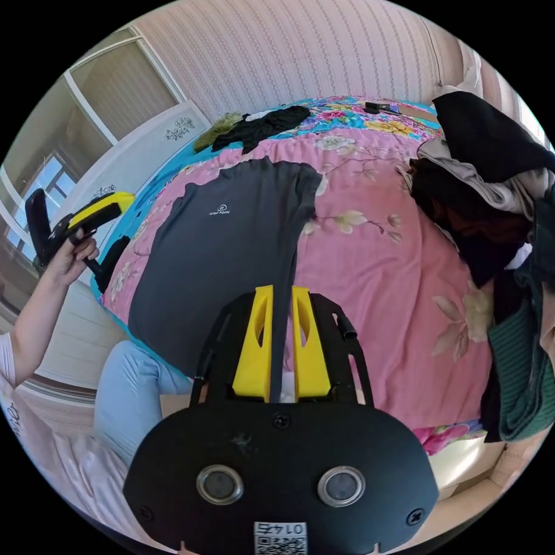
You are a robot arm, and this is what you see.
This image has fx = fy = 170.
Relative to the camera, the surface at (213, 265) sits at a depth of 308 mm.
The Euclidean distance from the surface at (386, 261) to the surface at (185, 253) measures 391 mm.
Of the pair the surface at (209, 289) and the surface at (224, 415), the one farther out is the surface at (209, 289).
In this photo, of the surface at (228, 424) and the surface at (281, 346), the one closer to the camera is the surface at (228, 424).
